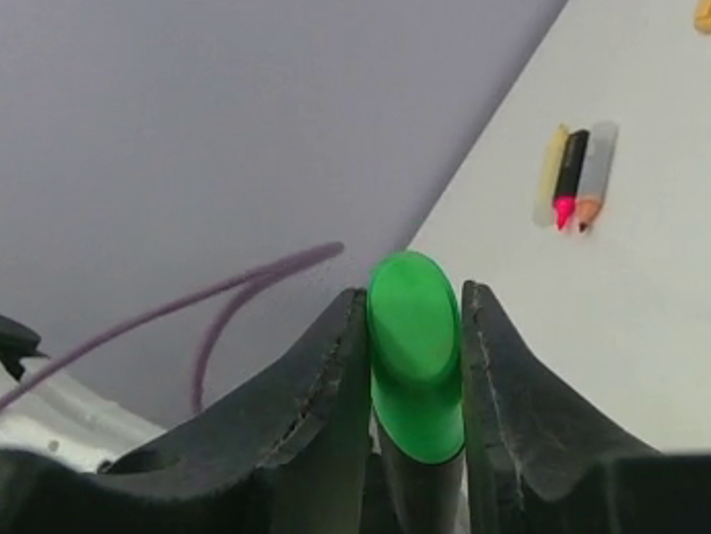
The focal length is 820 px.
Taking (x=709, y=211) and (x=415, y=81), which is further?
(x=415, y=81)

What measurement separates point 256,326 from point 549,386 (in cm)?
81.2

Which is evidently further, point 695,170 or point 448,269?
point 448,269

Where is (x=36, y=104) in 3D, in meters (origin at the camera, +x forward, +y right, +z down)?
(0.740, -0.279, -0.145)

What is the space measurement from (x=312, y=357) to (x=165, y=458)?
0.110 ft

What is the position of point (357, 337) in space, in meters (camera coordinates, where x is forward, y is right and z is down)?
(0.120, 0.001, 0.010)

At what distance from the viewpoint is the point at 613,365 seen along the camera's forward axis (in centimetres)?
55.8

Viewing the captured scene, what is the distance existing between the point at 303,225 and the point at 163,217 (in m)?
0.139

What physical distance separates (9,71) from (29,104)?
3.2 cm

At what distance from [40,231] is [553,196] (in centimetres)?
47.3

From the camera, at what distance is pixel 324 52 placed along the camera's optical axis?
788 millimetres

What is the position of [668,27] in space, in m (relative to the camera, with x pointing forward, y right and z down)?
(0.652, 0.265, -0.202)

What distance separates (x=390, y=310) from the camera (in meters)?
0.137

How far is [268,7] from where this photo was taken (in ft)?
2.482

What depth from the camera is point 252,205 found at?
835mm

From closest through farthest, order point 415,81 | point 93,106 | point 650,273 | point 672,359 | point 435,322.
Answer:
point 435,322 < point 672,359 < point 650,273 < point 93,106 < point 415,81

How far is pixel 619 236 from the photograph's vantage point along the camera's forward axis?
0.605 metres

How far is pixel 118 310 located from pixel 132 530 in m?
0.834

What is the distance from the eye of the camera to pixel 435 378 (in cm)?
13.2

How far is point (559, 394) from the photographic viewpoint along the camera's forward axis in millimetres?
92

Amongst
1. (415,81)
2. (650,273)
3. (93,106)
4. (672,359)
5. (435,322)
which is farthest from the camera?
(415,81)

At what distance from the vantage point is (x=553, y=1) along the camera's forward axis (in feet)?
2.708

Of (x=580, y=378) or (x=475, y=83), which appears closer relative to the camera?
(x=580, y=378)
